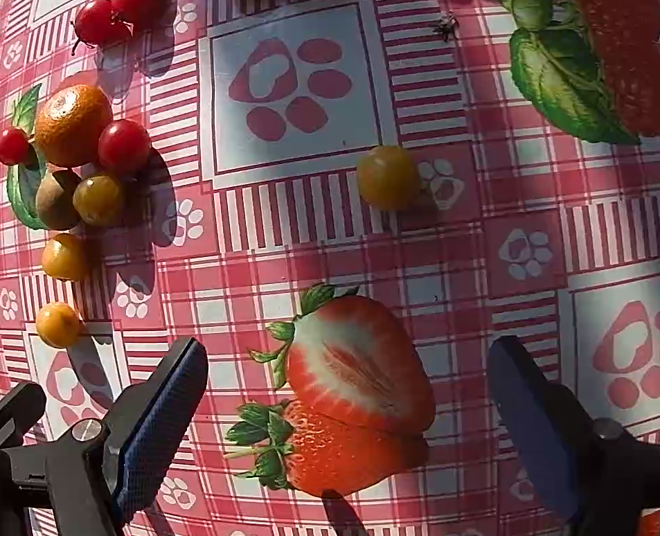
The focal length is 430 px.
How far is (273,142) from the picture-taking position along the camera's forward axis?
154 mm

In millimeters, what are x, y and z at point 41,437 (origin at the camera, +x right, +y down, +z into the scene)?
(-164, 100, 189)

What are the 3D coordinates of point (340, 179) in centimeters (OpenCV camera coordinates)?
(0.4, -3.2, 15.1)

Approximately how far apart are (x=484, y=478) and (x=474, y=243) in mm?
93

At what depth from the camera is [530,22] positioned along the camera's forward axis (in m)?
0.133

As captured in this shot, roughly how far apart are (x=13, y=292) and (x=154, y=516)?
0.138 meters

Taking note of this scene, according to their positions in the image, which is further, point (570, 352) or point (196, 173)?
point (196, 173)

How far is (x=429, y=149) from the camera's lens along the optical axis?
0.471ft

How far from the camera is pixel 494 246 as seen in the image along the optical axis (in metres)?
0.142

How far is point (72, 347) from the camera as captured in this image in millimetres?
179

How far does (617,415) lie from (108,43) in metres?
0.283

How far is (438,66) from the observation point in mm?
141

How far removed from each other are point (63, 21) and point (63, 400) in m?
0.205

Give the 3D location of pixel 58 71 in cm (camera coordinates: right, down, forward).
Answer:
(-14.6, -10.0, 17.5)

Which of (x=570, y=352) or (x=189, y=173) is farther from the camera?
(x=189, y=173)

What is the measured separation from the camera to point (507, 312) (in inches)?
5.61

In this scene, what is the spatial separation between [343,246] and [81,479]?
0.114 metres

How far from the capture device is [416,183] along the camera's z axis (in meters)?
0.133

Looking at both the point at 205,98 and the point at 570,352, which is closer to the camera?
the point at 570,352

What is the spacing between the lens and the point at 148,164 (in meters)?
0.165

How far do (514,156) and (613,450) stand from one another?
4.20 inches
